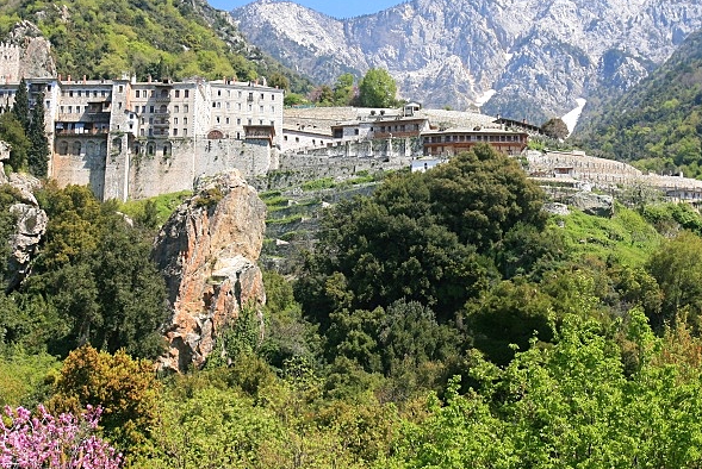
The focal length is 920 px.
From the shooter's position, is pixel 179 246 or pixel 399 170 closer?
pixel 179 246

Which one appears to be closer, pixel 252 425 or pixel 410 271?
pixel 252 425

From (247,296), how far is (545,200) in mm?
20839

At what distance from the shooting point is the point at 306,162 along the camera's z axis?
7367 cm

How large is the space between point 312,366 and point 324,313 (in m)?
6.24

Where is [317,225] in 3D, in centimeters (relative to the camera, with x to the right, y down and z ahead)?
(-219, -59, 6019)

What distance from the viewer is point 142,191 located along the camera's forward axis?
70.2m

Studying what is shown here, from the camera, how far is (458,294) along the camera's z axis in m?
49.0

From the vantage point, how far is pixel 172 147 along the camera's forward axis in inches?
2800

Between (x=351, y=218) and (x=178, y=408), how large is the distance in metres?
28.2

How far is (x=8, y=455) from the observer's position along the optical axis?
14779 mm

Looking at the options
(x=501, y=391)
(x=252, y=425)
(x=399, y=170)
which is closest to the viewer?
(x=252, y=425)

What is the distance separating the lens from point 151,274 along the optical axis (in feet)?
151

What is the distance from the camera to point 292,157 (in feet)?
246

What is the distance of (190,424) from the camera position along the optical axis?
86.4ft

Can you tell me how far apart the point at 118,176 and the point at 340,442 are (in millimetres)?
49770

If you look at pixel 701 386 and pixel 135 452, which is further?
pixel 135 452

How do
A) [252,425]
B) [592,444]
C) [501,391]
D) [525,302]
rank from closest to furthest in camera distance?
[592,444] → [252,425] → [501,391] → [525,302]

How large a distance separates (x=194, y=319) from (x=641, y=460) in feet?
105

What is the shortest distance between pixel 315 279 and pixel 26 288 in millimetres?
15525

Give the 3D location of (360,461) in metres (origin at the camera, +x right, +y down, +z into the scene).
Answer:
(0.25, 5.94, 24.08)

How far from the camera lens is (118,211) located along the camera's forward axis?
6079 cm

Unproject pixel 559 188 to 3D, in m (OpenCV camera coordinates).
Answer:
(14.69, -3.24, 64.43)
